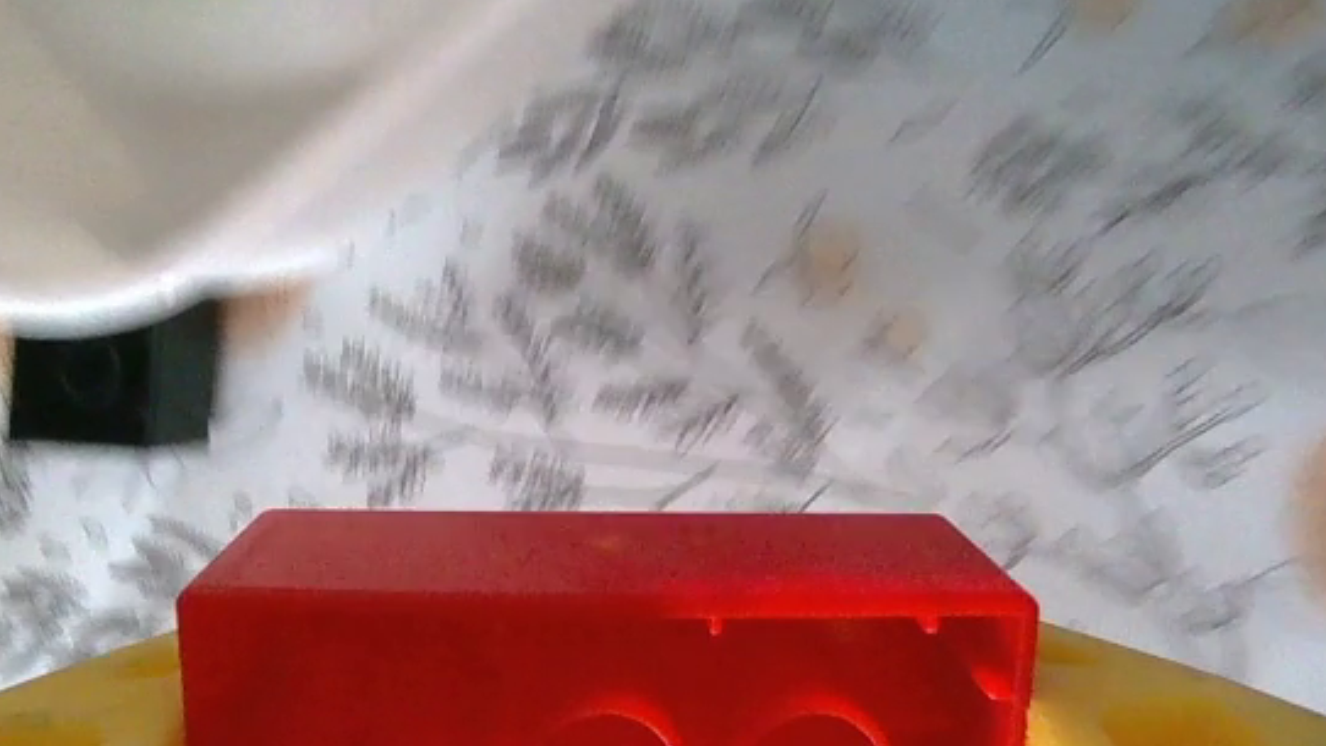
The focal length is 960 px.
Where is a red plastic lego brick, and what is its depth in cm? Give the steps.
Position in the image: (500, 703)
Edge pixels: (184, 701), (1028, 701)
Span in the image = 1028 − 184 = 844 px
Physical span ≈ 6.2 cm
Distance = focal length × physical span / span in the image = 960 × 6.2 / 844 = 7.1 cm
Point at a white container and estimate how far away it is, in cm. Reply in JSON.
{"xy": [77, 147], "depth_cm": 19.5}
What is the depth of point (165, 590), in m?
0.197
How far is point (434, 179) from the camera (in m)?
0.192
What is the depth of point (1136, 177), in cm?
17.0
